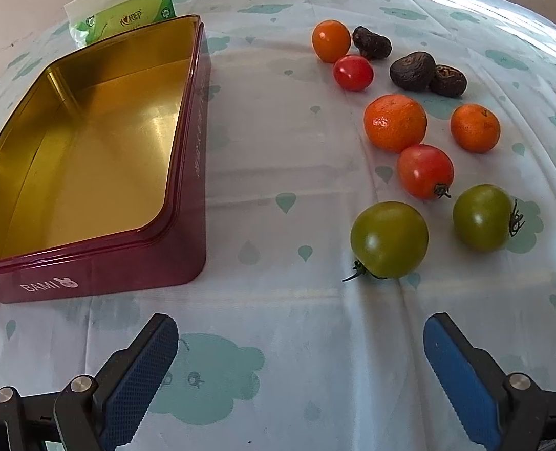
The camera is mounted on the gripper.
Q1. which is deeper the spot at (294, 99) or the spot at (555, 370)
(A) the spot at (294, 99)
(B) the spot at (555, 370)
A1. A

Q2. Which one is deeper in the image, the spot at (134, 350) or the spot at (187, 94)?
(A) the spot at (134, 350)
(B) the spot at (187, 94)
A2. B

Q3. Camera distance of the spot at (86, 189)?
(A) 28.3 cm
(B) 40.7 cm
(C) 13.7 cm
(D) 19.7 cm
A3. D

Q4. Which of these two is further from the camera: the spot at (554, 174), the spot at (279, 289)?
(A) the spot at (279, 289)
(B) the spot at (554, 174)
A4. B

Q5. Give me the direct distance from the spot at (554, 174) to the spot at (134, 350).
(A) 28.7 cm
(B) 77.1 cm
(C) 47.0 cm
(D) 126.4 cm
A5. A

